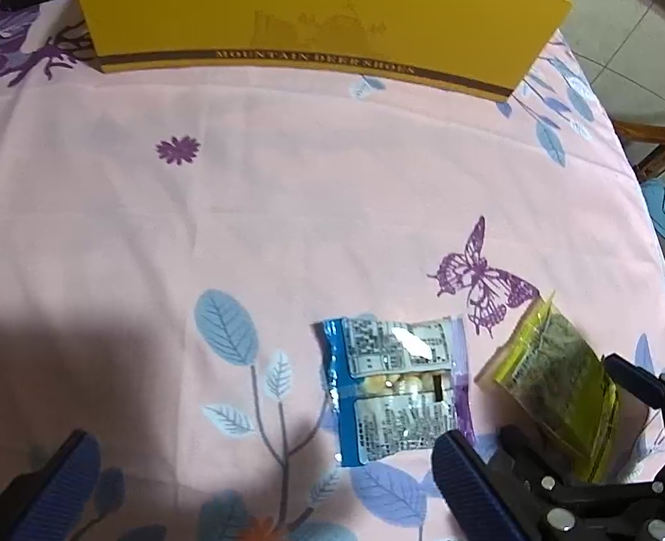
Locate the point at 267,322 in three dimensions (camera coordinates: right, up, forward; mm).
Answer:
(-32, -26, 202)

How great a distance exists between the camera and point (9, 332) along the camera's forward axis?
0.170 meters

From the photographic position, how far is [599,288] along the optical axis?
10.18 inches

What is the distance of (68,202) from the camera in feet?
0.673

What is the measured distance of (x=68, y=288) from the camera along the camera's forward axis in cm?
18.7

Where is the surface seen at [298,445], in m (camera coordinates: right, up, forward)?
(-0.015, -0.083, 0.182)

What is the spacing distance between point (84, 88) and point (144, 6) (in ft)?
0.264

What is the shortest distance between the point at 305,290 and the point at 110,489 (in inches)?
5.62

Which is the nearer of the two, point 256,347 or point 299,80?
point 256,347

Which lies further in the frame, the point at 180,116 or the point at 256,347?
the point at 180,116

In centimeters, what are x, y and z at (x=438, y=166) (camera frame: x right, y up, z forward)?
(7.2, 7.0, 26.3)

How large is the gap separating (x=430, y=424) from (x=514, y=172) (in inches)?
7.70

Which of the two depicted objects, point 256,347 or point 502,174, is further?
point 502,174

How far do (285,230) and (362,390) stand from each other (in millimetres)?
96

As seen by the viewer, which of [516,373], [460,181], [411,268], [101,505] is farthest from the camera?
[460,181]

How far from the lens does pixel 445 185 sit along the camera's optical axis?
258 mm

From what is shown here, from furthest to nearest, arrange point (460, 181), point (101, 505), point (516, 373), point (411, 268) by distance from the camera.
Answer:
point (460, 181)
point (411, 268)
point (516, 373)
point (101, 505)

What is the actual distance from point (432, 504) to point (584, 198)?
0.260m

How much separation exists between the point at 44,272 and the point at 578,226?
362 mm

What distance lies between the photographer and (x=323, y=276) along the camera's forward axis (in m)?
0.218

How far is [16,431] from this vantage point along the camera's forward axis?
0.152 meters

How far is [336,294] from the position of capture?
0.215 metres

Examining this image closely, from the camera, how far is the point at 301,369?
19.7 cm
